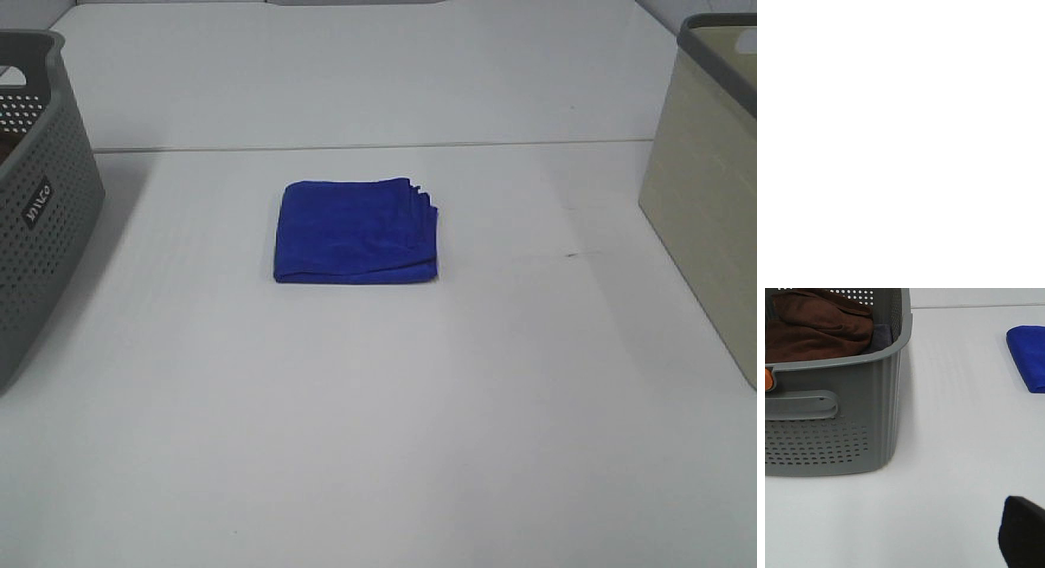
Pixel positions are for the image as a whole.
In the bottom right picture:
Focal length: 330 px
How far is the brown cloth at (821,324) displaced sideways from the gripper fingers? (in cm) 7.3 cm left
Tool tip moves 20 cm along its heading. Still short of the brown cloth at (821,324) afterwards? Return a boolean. True
